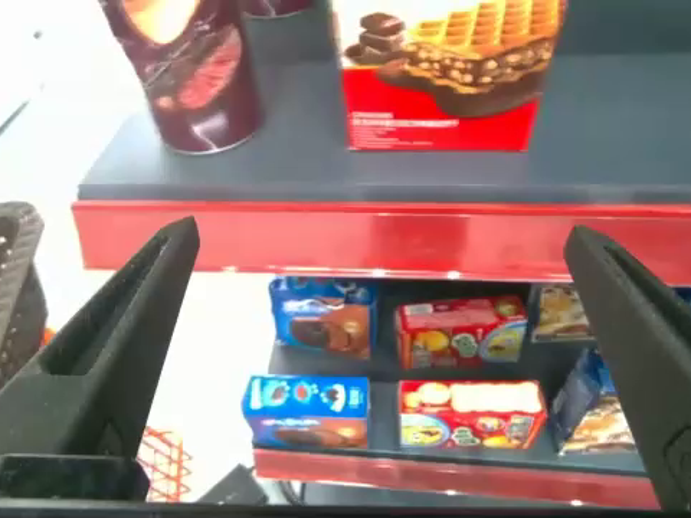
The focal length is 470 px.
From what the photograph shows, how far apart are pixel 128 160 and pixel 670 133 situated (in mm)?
299

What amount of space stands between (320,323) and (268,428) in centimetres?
14.8

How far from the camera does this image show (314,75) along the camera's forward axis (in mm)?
319

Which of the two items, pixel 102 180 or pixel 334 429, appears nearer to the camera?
pixel 102 180

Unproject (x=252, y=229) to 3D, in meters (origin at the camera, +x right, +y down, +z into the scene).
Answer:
(-0.049, -0.015, 0.248)

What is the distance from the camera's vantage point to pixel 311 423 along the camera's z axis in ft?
1.664

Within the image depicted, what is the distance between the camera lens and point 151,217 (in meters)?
0.252

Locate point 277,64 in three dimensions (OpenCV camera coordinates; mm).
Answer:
(-48, -138, 334)

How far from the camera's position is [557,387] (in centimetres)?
58.8

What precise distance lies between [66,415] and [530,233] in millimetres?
214

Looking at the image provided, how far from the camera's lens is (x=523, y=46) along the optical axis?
0.692 ft

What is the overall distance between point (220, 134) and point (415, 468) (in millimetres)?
446

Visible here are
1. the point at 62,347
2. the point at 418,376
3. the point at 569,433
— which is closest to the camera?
the point at 62,347

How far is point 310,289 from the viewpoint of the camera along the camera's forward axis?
1.966 ft

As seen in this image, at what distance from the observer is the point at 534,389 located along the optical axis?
1.639ft

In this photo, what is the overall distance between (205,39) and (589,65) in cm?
23.7

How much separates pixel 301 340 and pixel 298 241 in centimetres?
40.8

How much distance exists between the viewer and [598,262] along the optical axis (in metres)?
0.109

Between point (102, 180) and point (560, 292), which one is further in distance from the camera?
point (560, 292)

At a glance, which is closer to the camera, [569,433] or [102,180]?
[102,180]

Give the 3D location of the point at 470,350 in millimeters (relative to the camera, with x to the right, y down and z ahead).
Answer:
(157, 115, 591)

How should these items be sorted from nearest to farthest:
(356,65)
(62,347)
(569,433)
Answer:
(62,347), (356,65), (569,433)

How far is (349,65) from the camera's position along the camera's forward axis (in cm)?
22.6
